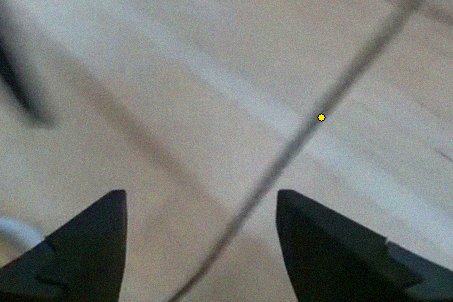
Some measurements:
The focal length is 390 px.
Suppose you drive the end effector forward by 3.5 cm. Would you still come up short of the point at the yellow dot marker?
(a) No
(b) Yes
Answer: (b)
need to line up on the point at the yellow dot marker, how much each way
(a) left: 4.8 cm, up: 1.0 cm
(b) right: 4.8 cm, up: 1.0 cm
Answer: (b)
